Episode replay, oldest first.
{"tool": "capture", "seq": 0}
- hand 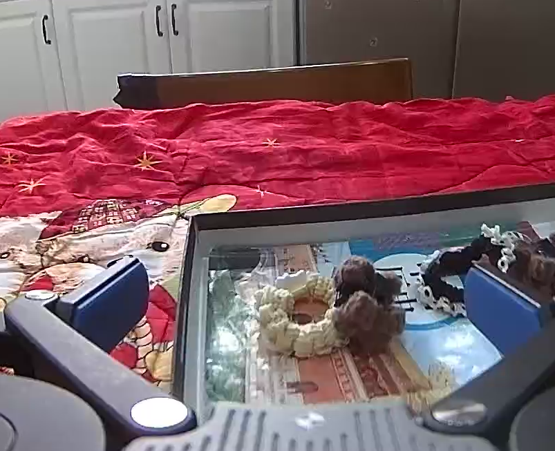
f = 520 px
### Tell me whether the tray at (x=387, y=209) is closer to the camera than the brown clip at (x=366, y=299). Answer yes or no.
no

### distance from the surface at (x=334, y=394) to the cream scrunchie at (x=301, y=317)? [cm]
6.6 cm

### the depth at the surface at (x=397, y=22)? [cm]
133.8 cm

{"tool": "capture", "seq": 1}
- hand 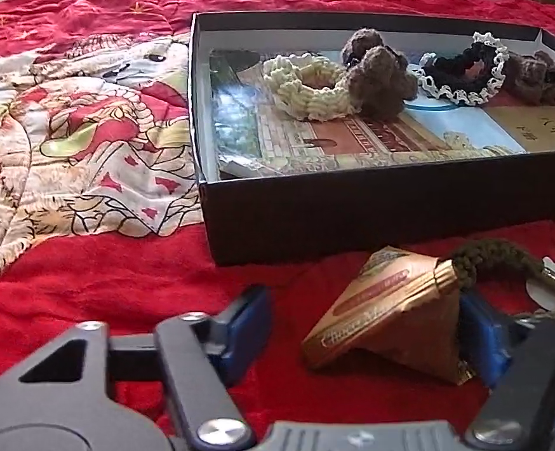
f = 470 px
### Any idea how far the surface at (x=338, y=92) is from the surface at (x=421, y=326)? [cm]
17.7 cm

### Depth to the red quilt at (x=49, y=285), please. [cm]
17.6 cm

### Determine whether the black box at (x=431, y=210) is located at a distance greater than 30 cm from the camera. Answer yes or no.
no

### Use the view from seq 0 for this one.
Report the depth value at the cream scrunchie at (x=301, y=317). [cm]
33.5 cm

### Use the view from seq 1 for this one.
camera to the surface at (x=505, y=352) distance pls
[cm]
8.8 cm

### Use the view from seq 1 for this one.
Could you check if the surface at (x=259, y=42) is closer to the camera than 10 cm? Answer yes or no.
no

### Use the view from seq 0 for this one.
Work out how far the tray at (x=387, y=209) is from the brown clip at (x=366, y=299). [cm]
12.3 cm

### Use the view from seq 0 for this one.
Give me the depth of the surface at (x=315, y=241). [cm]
39.3 cm

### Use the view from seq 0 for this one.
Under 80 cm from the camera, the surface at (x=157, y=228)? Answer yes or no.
yes

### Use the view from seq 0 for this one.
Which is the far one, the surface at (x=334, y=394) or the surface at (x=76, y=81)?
the surface at (x=76, y=81)

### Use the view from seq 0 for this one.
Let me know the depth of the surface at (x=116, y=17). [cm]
167.0 cm

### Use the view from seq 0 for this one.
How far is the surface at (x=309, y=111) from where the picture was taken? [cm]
59.2 cm

